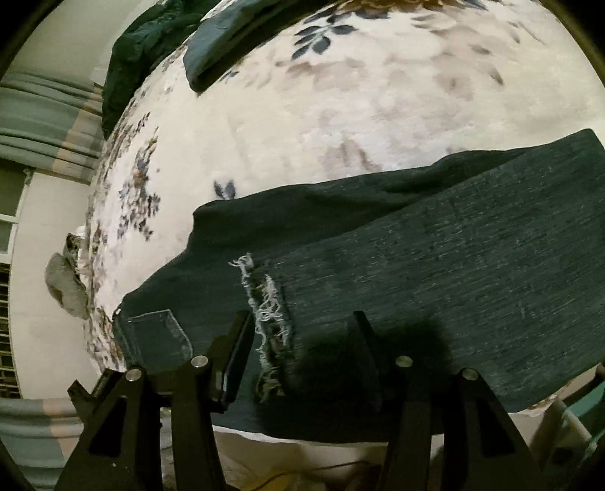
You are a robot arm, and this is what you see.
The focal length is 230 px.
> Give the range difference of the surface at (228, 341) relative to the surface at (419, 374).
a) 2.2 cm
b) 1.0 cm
a)
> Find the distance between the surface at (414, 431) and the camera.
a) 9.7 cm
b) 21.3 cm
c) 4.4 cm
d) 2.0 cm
c)
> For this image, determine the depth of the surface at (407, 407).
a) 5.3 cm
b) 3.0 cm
a)
